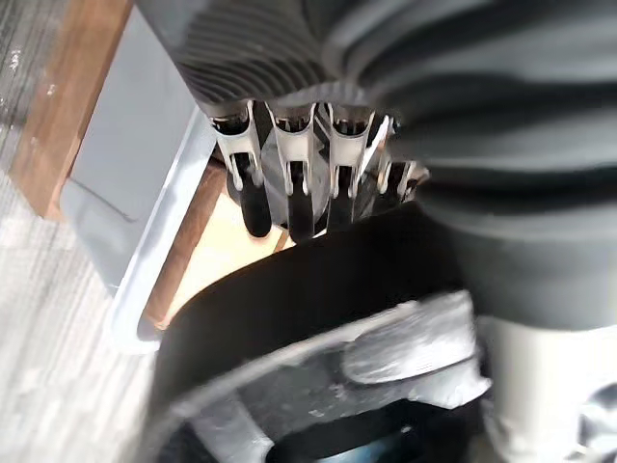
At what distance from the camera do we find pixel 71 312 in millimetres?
773

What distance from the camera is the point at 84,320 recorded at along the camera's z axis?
815 mm

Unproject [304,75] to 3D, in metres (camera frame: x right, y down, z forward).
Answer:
(-0.004, -0.037, 0.066)

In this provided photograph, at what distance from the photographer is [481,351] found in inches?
2.29

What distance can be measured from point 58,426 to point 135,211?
1.044 meters

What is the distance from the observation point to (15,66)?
0.472 meters

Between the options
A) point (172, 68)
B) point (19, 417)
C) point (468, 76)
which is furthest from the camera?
point (19, 417)

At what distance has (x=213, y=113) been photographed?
9.4 cm

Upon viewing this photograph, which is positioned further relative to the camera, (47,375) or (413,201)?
(47,375)

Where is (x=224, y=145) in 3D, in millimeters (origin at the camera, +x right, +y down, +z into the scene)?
(-38, -37, 116)

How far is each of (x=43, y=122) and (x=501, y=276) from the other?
69.3cm

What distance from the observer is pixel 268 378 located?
0.175ft

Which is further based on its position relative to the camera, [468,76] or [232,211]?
[232,211]

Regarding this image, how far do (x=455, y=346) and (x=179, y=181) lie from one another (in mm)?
295

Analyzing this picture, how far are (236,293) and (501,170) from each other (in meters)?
0.053

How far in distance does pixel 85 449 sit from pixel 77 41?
131.6 cm

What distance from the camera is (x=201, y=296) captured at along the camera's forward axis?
0.065m

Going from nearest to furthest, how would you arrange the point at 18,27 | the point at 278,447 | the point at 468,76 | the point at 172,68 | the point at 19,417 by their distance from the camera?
the point at 468,76 < the point at 278,447 < the point at 172,68 < the point at 18,27 < the point at 19,417

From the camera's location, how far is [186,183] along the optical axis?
0.289 m

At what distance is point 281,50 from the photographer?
59 mm

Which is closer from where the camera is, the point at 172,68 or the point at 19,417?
the point at 172,68

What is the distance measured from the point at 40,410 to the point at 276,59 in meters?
1.233

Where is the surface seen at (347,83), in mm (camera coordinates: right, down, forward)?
(6, -34, 65)
